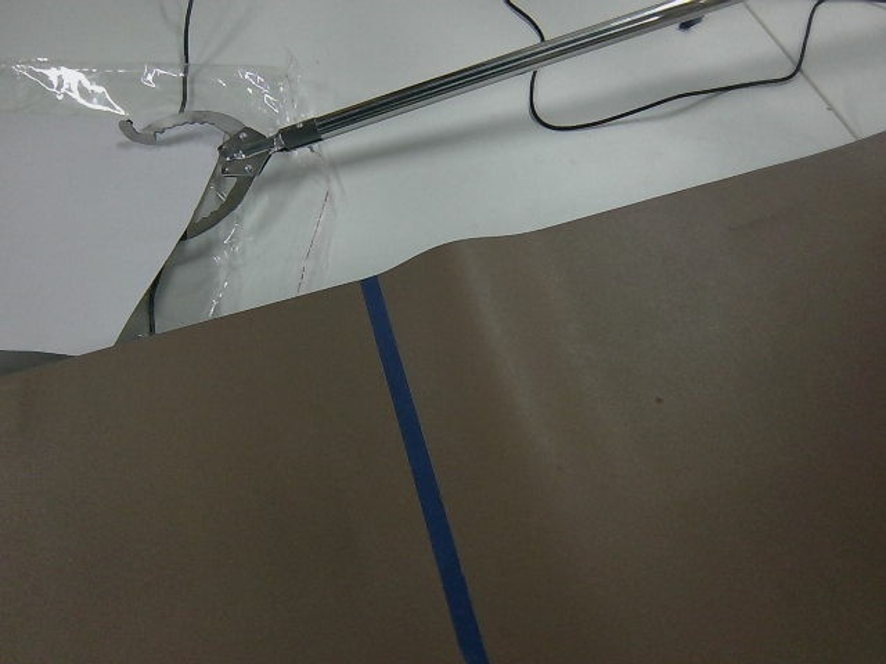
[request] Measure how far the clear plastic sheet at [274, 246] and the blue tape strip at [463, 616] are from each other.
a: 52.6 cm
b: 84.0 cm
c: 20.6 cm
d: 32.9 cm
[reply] d
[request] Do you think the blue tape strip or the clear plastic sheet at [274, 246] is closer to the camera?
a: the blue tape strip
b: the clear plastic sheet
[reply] a
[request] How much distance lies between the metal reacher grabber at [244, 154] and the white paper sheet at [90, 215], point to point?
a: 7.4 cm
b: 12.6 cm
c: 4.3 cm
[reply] b
